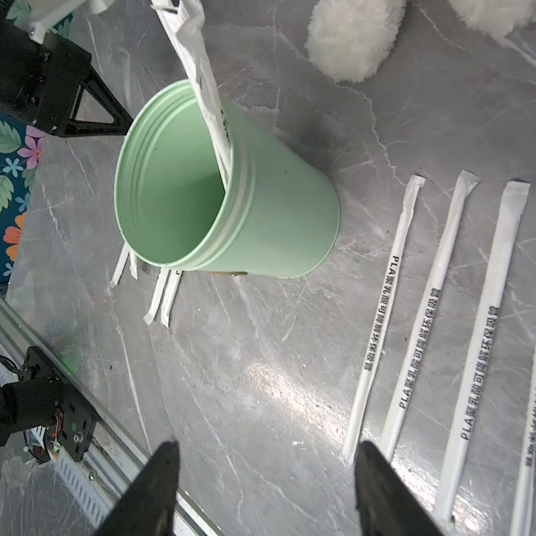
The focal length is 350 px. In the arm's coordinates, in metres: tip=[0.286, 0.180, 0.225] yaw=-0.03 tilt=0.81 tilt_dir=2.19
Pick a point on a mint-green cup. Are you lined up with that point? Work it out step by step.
Mint-green cup: pixel (265, 226)
Going straight down, the gripper lands at: (404, 371)
Offset right in the image ~ -0.058 m
Offset up in the image ~ 0.091 m
Image right, in the arm's axes = (cos(yaw), sin(yaw)) = (cos(-0.03), sin(-0.03)) = (1.000, -0.030)
Image up, in the arm's axes = (-sin(yaw), cos(yaw)) = (0.030, 1.000)
Move = offset right * image right + offset up * image up = -0.058 * (1.000, -0.030) + 0.091 * (0.030, 1.000) = (-0.055, 0.093) m
Target = tip + move = (0.286, 0.180) + (-0.055, 0.093) = (0.231, 0.273) m
Distance to move = sqrt((-0.055)**2 + 0.093**2) = 0.108 m
Lined up (within 0.02 m)? 0.108 >= 0.02, so no
